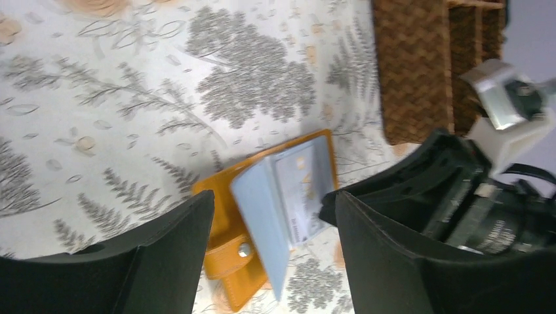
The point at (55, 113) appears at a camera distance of 154 millimeters.
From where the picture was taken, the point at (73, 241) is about 163 millimeters away.
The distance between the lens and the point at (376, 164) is 352 millimeters.
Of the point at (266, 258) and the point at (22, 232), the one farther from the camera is the point at (266, 258).
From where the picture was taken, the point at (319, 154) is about 271 millimeters away.
